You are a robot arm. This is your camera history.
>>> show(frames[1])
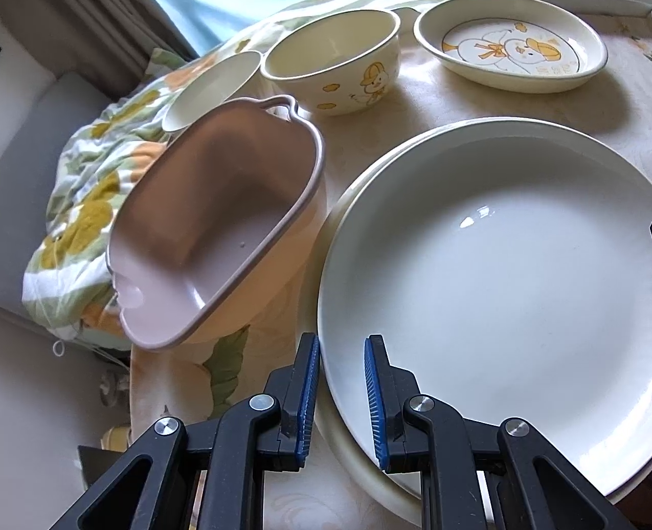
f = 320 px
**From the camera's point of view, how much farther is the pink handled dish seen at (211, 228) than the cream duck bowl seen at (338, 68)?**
6.0 centimeters

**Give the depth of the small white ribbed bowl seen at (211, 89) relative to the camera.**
27.3 centimeters

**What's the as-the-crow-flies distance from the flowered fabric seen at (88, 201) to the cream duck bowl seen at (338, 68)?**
76.7 centimeters

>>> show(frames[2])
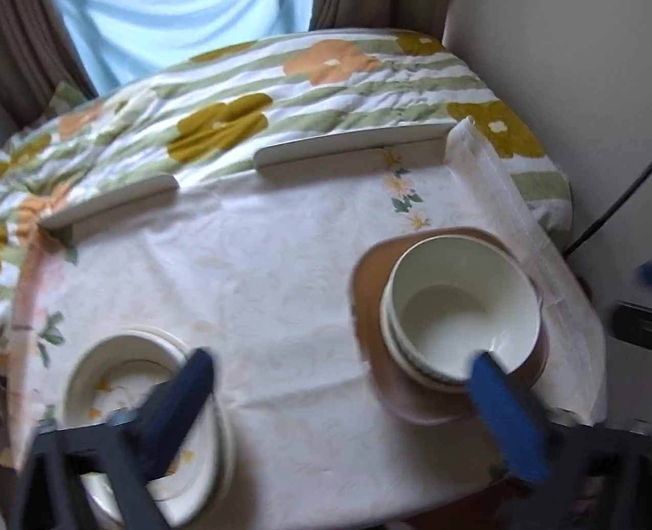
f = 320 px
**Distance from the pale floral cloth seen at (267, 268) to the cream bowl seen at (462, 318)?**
18.7 centimeters

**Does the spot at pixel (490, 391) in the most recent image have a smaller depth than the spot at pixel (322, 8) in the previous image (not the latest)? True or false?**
True

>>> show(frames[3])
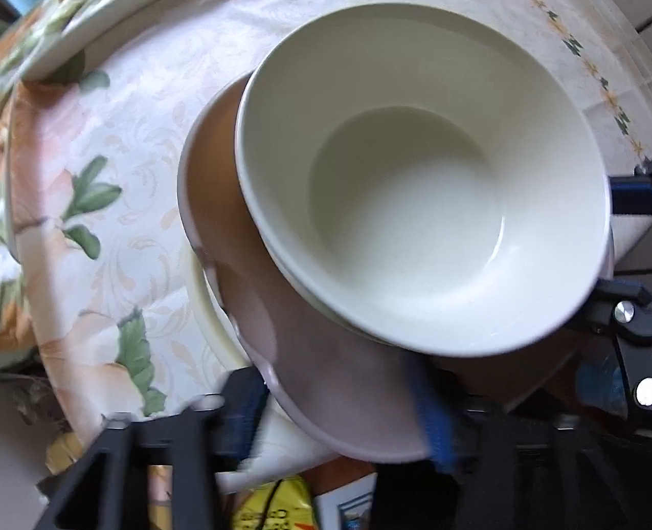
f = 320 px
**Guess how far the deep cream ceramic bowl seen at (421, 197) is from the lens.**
12.2 centimeters

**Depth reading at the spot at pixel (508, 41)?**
8.0 centimeters

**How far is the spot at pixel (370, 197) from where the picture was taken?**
12.2 centimeters

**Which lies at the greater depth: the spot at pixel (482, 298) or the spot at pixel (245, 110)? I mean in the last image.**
The spot at pixel (482, 298)

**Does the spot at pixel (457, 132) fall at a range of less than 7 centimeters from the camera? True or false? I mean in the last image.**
False

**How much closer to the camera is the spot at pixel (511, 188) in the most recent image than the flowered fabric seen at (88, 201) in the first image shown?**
51.2 centimeters

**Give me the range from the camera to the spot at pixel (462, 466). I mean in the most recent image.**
6.0 centimeters

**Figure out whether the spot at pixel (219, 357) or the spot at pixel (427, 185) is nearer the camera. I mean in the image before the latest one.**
The spot at pixel (219, 357)

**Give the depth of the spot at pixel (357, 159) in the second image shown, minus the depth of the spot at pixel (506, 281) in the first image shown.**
24.4 centimeters

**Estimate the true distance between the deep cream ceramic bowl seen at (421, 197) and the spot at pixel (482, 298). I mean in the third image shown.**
4.7 centimeters

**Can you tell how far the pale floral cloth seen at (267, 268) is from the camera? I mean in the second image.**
31.0 centimeters

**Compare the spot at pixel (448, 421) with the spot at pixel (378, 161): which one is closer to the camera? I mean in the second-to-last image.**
The spot at pixel (448, 421)

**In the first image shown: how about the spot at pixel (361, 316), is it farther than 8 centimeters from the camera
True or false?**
True

